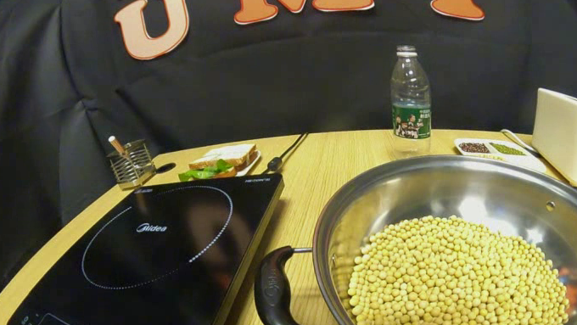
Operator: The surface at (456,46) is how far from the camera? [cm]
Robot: Depth: 52.5 cm.
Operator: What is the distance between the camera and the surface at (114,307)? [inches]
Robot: Roughly 6.0 in.
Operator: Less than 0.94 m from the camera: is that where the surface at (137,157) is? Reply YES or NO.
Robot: YES
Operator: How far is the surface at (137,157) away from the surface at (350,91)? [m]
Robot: Around 0.519 m, point to point.
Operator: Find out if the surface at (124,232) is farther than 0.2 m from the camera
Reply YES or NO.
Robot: YES
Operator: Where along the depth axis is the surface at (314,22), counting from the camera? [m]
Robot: About 0.586 m.
